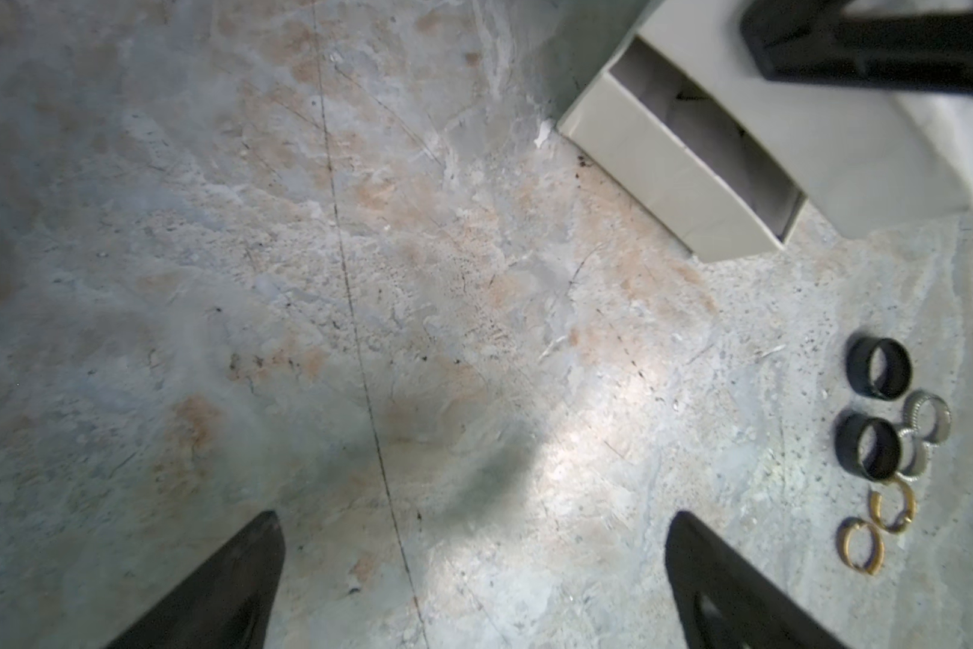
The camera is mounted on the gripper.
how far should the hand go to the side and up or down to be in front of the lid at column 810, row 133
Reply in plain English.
Lining the jaws up with the lid at column 810, row 133 requires a translation of 7.7 cm right and 7.7 cm up.
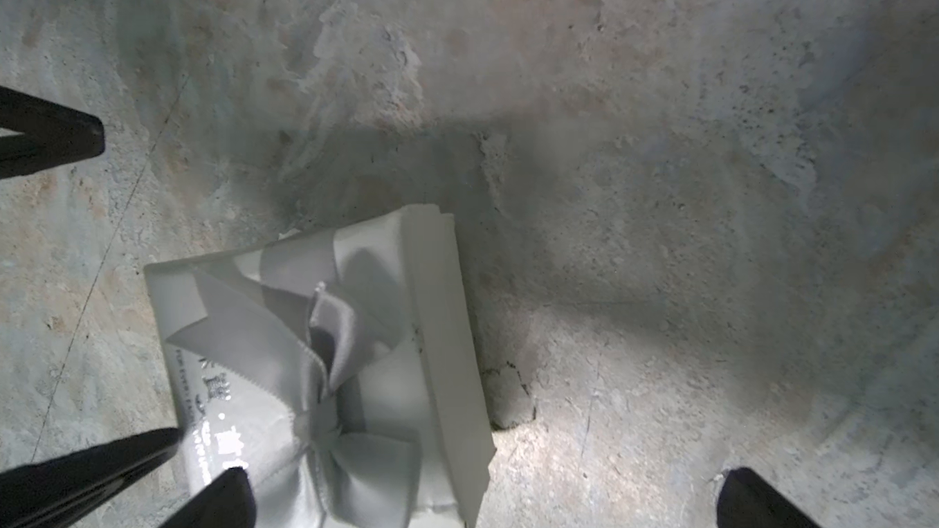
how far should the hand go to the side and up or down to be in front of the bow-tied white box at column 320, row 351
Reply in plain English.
Lining the jaws up with the bow-tied white box at column 320, row 351 requires a translation of 3.7 cm left and 1.7 cm up.
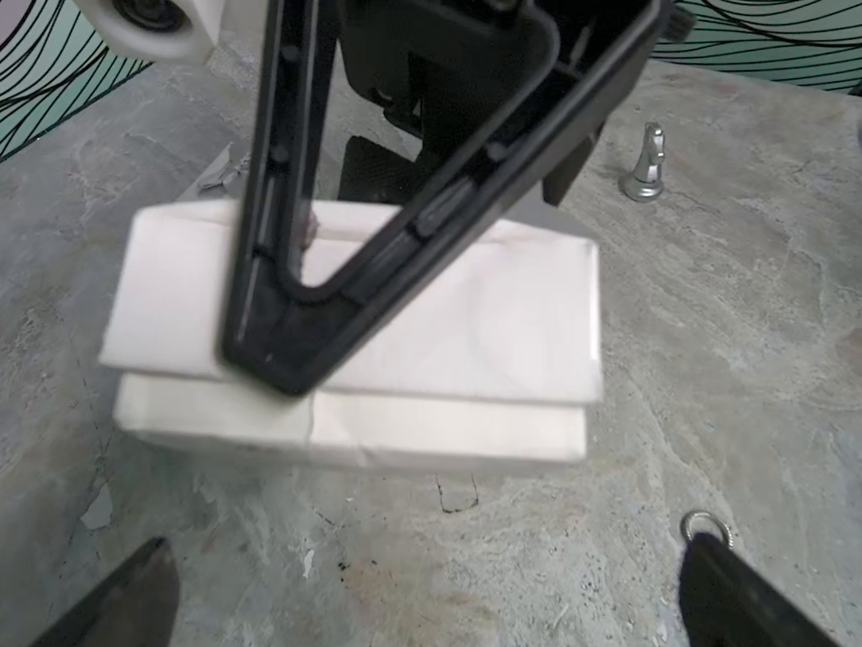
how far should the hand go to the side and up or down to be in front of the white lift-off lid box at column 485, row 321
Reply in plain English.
Lining the jaws up with the white lift-off lid box at column 485, row 321 requires a translation of 0.9 cm right and 4.0 cm up.
